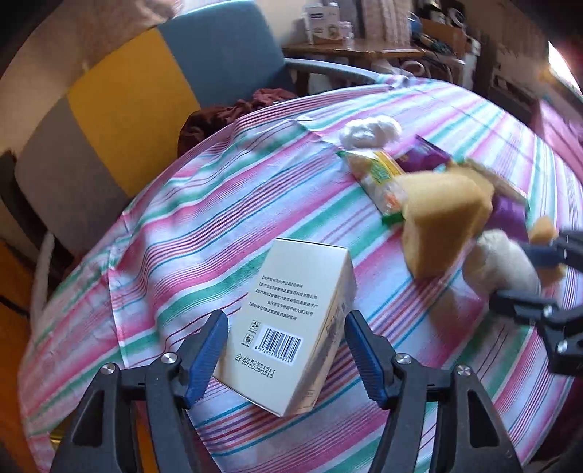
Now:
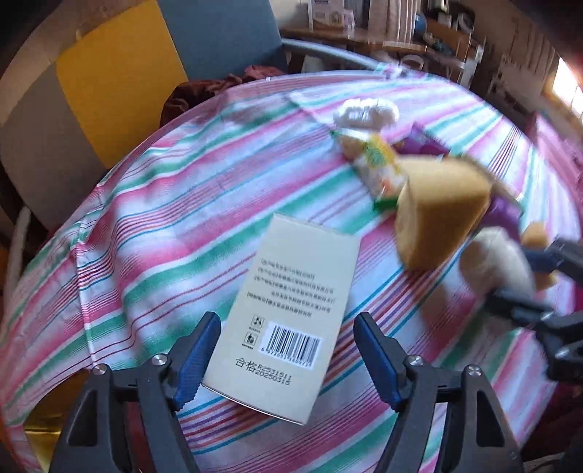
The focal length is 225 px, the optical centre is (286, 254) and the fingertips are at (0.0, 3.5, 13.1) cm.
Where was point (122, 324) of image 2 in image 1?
[156, 341]
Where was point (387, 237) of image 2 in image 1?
[396, 249]
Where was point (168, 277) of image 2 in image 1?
[198, 297]
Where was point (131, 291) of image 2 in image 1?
[164, 311]
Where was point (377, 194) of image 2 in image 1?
[384, 210]
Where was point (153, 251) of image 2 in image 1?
[182, 275]
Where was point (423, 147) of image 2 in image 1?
[427, 157]
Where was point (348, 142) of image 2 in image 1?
[355, 162]
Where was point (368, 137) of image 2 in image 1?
[373, 155]
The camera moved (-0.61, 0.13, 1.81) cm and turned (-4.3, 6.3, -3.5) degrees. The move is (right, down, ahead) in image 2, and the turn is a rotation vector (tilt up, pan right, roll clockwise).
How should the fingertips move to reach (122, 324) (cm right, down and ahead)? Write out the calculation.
Same point in image 1: (156, 341)
Lens distortion: too large to triangulate
Depth ≈ 14.9 cm
Right of the camera ≈ -14.2 cm
Down from the camera ≈ 6.1 cm
From the fingertips = (right, down, depth) - fingertips = (-14.2, 6.1, 14.9) - (0.0, 3.5, 13.1) = (-14.2, 2.6, 1.8) cm
Would closing now pinch that exact spot? no
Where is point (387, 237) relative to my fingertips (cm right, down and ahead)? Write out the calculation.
Same point in image 1: (396, 249)
Lens distortion: too large to triangulate
Depth ≈ 16.8 cm
Right of the camera ≈ 8.2 cm
Down from the camera ≈ -1.4 cm
From the fingertips = (right, down, depth) - fingertips = (8.2, -1.4, 16.8) - (0.0, 3.5, 13.1) = (8.2, -4.9, 3.7) cm
Would closing now pinch that exact spot? no
